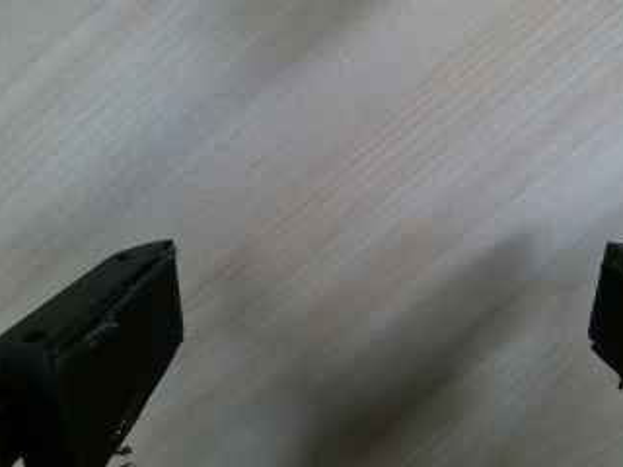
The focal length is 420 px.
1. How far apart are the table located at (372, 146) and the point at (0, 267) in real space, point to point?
10.3 cm
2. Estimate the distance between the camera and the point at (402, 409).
11.1 cm
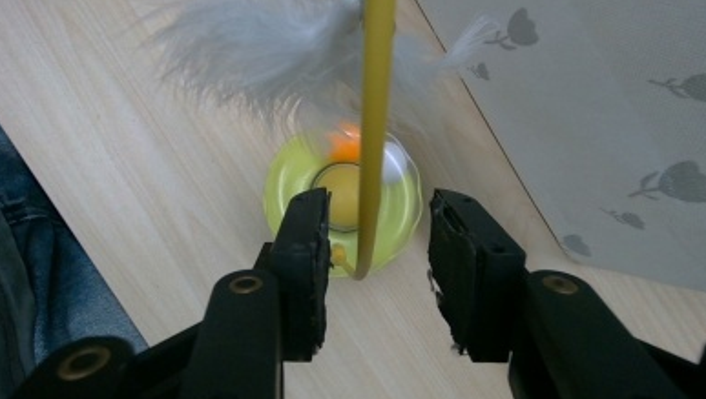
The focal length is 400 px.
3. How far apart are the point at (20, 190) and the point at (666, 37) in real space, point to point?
37.8 cm
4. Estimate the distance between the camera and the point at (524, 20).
19.2 cm
